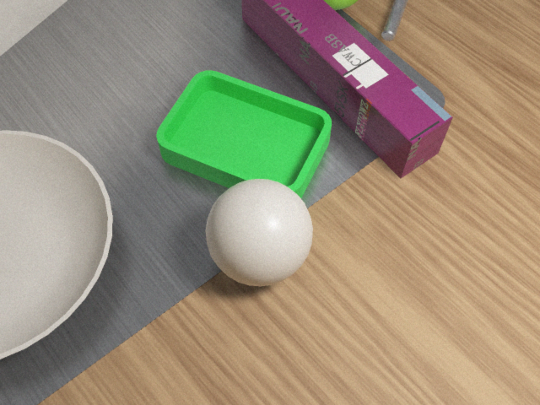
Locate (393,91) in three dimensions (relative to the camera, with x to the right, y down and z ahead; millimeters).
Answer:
(85, -77, 445)

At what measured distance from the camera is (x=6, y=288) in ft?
1.36

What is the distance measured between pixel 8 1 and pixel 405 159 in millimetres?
326

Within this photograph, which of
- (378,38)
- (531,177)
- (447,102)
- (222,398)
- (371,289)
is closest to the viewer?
(222,398)

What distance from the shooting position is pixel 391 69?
45.5 centimetres

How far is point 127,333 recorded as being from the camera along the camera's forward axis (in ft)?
1.32

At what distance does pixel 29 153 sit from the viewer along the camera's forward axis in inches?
17.60

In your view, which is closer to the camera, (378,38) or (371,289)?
(371,289)

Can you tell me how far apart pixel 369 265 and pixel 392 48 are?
0.20 metres

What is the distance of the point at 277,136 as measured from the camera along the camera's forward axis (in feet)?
1.56

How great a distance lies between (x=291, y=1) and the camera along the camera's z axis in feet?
1.60

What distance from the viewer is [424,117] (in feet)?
1.42

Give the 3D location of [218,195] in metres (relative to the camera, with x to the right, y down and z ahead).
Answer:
(-0.036, -0.005, 0.454)

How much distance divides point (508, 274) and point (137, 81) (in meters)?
0.31

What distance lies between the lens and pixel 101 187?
0.42m

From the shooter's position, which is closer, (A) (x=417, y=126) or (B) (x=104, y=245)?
(B) (x=104, y=245)

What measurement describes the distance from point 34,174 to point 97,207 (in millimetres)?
61
